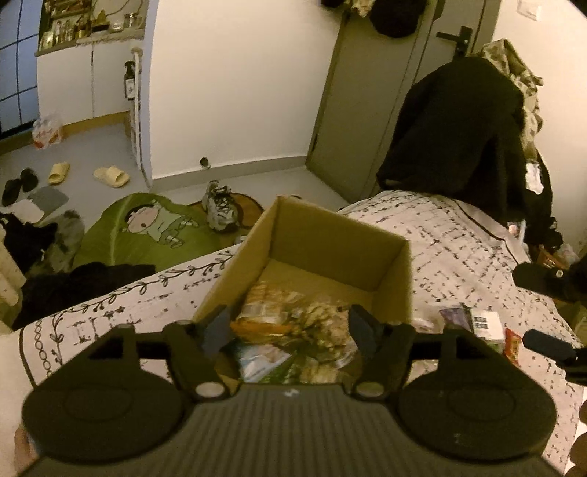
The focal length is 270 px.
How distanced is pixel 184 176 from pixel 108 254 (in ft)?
1.754

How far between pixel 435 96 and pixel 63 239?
130.7cm

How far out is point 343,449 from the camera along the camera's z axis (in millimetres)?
41

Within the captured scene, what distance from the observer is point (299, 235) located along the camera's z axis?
0.313 m

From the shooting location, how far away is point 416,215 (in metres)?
0.469

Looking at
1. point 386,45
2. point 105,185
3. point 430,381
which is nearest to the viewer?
point 430,381

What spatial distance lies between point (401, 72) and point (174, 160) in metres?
1.094

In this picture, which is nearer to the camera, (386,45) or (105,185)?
(386,45)

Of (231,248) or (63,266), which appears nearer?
(231,248)

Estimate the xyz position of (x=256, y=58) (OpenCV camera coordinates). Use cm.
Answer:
(-15.3, -83.0, 100.7)

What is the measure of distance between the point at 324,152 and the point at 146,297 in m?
1.385

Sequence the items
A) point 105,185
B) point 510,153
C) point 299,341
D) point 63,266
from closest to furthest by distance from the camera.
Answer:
1. point 299,341
2. point 510,153
3. point 63,266
4. point 105,185

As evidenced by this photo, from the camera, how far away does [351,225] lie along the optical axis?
0.285 meters

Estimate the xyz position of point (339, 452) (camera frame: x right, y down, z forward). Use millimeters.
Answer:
(9, 39, 40)

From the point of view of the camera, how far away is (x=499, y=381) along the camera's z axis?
1.95 inches

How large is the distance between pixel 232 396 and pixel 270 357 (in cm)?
16.4

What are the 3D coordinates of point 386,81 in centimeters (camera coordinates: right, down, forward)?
(43.4, -74.2, 102.6)

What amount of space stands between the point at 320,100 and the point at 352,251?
132.9 cm

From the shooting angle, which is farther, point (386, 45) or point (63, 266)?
point (386, 45)

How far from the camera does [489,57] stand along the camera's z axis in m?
0.440

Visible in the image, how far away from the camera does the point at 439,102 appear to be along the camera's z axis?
47.4cm

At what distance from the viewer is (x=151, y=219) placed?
1009 mm

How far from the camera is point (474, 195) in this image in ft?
1.617
